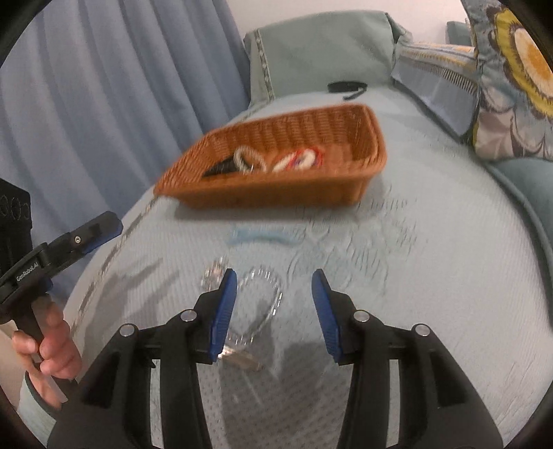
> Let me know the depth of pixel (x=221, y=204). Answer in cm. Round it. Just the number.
26
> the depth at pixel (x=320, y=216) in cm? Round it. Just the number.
22
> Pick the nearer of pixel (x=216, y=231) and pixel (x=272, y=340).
pixel (x=272, y=340)
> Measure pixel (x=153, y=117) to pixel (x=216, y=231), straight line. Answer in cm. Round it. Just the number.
58
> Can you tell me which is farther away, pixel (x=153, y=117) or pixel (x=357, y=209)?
pixel (x=153, y=117)
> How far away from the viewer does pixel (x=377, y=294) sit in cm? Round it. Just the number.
14
